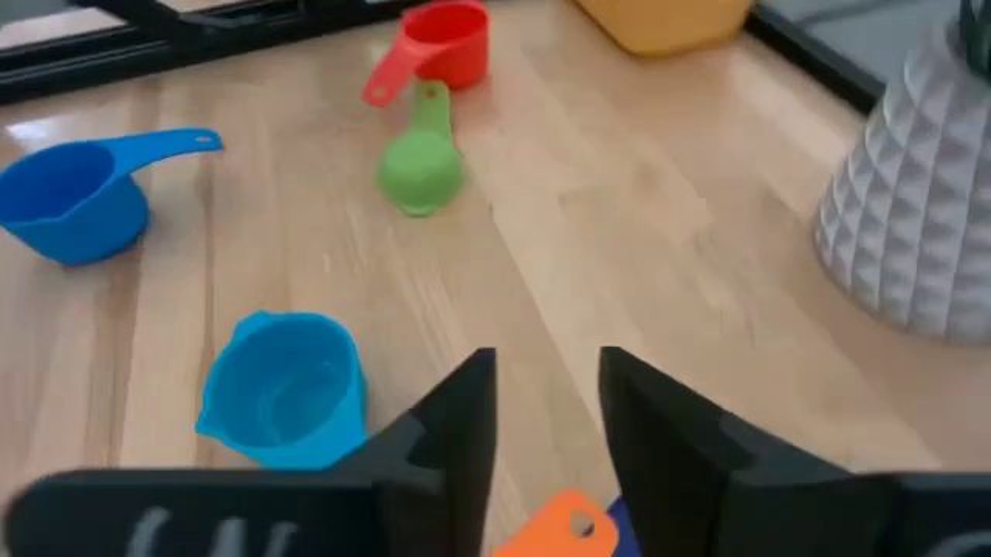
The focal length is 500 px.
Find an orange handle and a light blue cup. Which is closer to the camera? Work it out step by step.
Orange handle: pixel (553, 523), depth ≈ 22.0 cm
Light blue cup: pixel (285, 386), depth ≈ 26.8 cm
Comparison: 22.0 < 26.8
Answer: orange handle
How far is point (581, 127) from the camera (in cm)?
39.4
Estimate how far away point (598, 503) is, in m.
0.227
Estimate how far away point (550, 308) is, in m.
0.293
